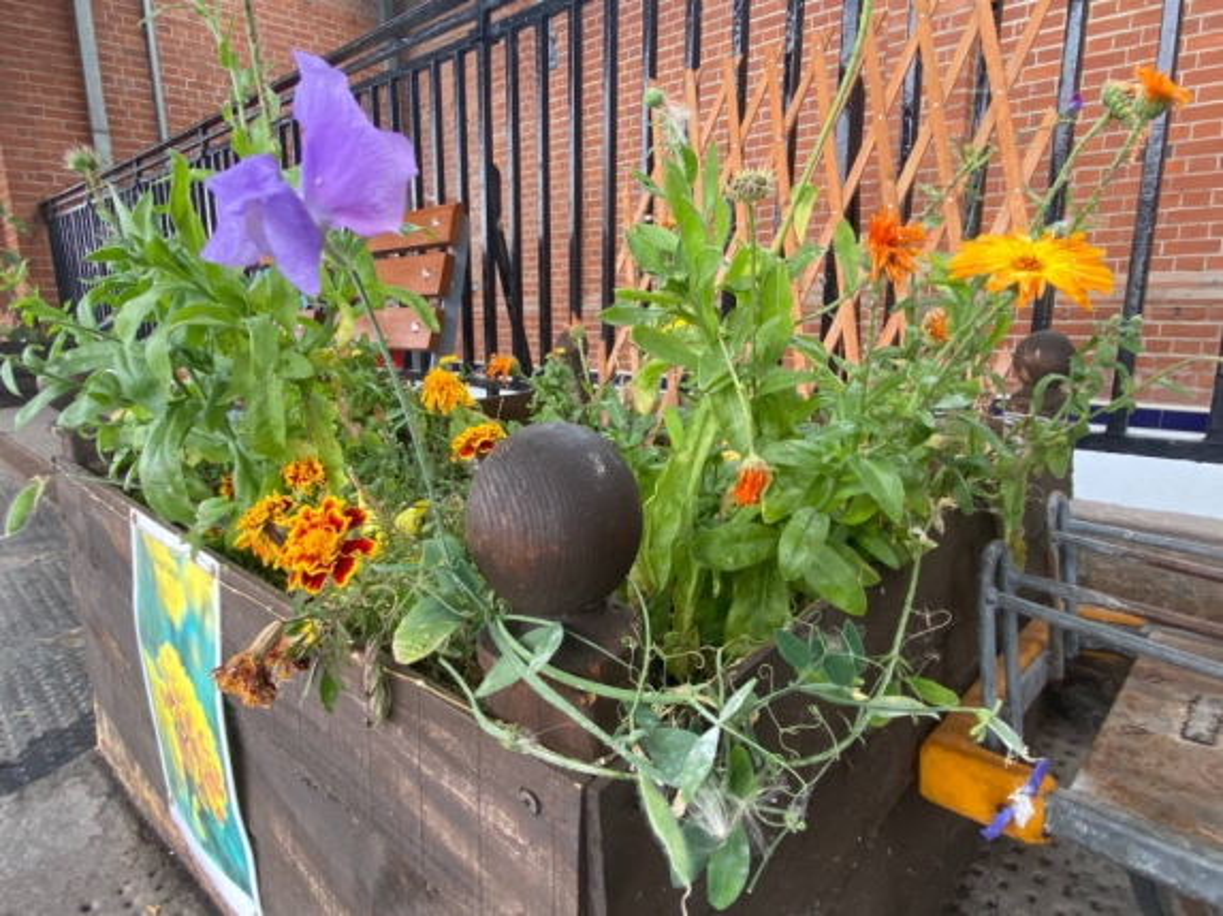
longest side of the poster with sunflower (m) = 0.3
